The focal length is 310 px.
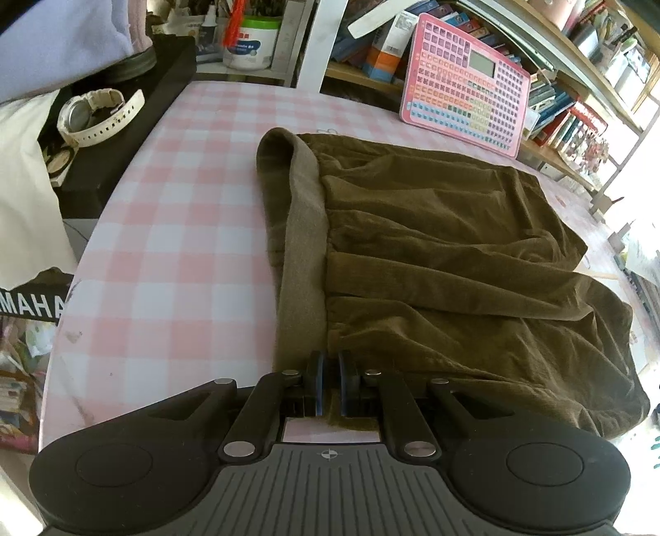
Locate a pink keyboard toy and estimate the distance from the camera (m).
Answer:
(466, 78), 0.425 m

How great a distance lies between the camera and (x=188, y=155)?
0.840 ft

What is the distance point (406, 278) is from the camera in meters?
0.206

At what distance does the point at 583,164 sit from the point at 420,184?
0.771m

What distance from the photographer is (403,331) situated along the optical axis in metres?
0.190

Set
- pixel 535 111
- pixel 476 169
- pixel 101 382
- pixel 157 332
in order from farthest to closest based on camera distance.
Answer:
pixel 535 111
pixel 476 169
pixel 157 332
pixel 101 382

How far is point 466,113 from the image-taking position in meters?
0.461

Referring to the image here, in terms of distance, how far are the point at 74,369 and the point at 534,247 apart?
42.6cm

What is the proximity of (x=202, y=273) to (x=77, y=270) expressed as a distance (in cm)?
9.6

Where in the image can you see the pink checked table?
(186, 231)

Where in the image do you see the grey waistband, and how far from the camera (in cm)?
(303,248), 19.5 cm

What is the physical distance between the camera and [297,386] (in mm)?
98

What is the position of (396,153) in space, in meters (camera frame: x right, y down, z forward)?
(0.075, -0.149, 0.322)

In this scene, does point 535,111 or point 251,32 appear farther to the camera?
point 535,111

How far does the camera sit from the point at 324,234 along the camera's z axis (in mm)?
214

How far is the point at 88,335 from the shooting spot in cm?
14.2

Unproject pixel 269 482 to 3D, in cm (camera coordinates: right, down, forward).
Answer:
(-1.2, 3.8, 5.0)

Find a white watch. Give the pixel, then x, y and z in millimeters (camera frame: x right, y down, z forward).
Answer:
[97, 116], at (-240, -174, 212)

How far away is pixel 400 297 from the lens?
20.5cm

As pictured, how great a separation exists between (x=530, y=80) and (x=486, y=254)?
55.8 centimetres

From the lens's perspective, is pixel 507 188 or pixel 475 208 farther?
pixel 507 188
